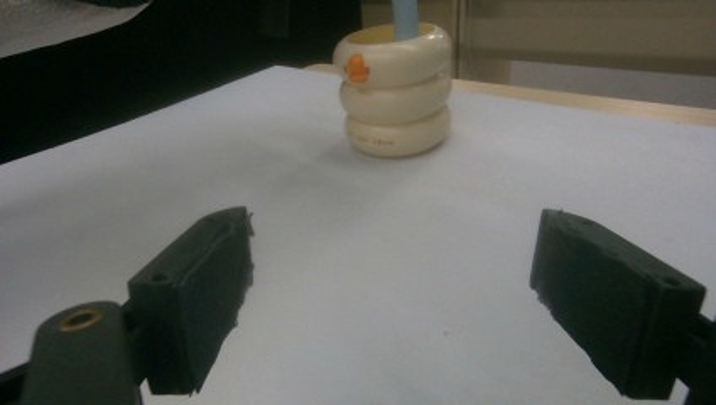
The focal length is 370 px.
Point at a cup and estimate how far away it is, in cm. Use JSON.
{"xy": [395, 86], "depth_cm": 29.9}
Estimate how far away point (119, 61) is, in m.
0.625
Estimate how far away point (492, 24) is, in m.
1.603
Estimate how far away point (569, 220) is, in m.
0.087
